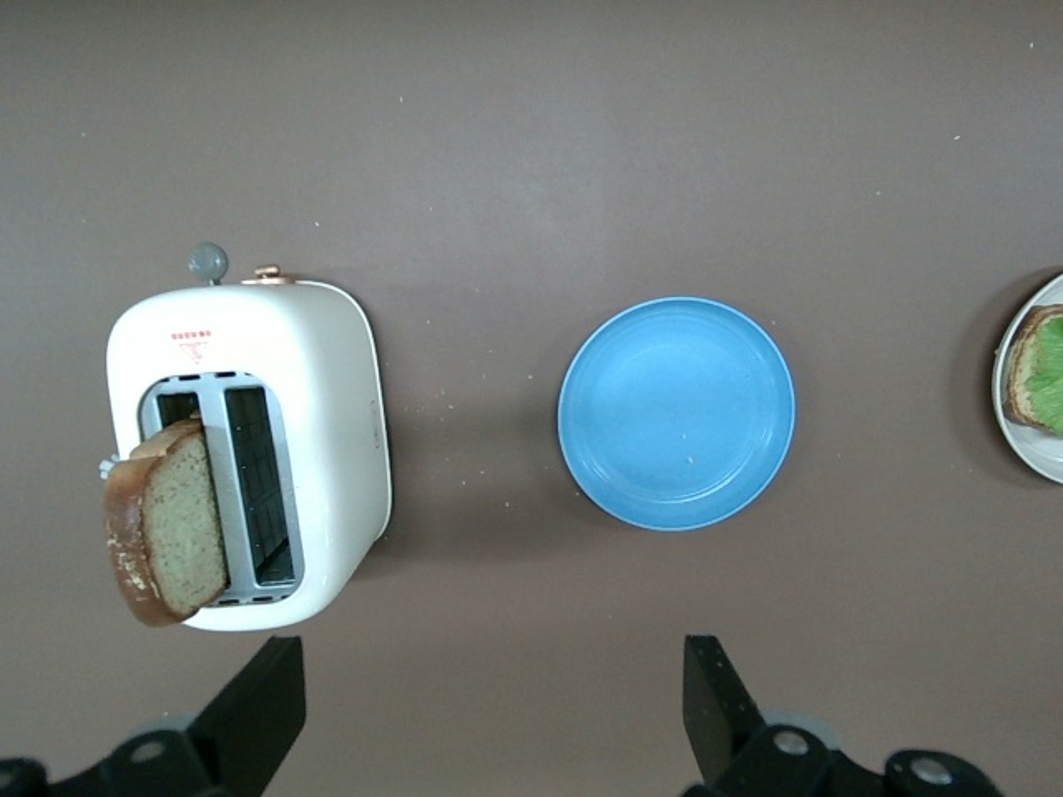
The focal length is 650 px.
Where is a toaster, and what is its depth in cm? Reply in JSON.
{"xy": [268, 356], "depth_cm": 38.6}
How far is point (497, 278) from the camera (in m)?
0.538
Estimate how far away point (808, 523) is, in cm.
57.9
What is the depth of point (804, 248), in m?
0.537
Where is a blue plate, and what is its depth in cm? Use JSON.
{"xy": [676, 410], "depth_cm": 55.3}
